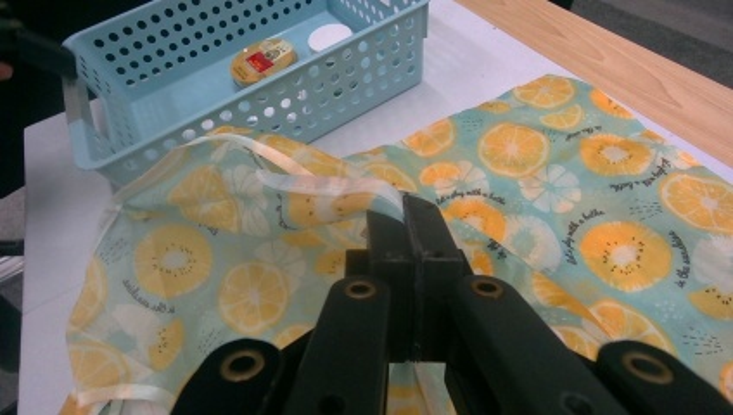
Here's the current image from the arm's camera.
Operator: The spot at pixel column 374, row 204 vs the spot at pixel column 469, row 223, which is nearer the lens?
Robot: the spot at pixel column 374, row 204
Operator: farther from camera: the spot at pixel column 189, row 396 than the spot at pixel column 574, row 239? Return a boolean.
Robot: false
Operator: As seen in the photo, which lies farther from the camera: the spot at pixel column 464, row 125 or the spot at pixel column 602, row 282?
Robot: the spot at pixel column 464, row 125
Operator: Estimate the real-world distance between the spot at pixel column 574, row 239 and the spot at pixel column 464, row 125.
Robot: 12.6 centimeters
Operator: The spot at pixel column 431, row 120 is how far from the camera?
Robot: 33.5 centimeters
